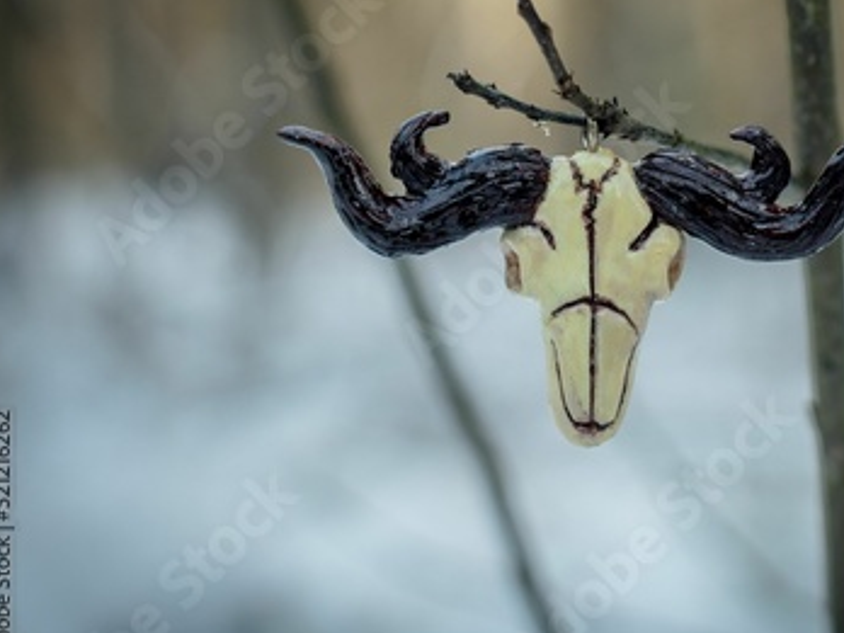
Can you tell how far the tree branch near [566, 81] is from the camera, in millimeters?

232 millimeters

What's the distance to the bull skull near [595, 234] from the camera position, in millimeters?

240 millimeters

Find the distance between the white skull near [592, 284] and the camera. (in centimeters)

23.9 centimeters

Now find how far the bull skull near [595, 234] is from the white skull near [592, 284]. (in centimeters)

0.7 centimeters

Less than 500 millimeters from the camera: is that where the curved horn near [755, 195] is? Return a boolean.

true

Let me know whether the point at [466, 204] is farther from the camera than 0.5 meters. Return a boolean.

false

